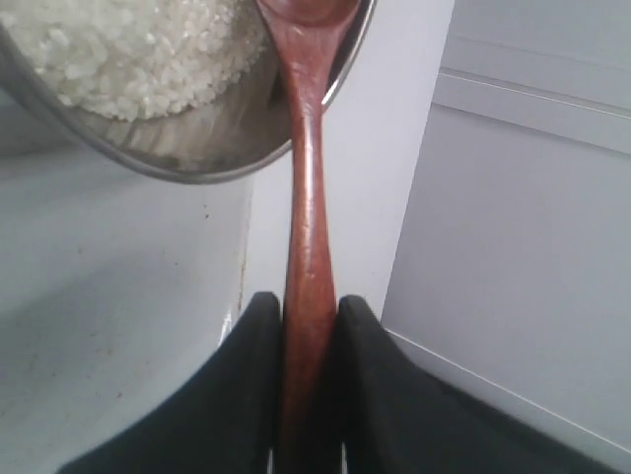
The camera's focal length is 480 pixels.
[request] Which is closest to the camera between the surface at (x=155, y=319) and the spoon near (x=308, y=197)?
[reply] The spoon near (x=308, y=197)
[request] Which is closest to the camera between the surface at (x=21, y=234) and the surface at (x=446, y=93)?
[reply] The surface at (x=21, y=234)
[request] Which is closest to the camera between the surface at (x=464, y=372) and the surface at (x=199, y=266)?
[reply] The surface at (x=199, y=266)
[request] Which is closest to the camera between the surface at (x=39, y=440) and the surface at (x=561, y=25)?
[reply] The surface at (x=39, y=440)
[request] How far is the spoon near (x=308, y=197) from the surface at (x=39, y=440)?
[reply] ~14.8 centimetres
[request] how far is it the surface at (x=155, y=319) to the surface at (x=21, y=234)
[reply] ~8.0 centimetres
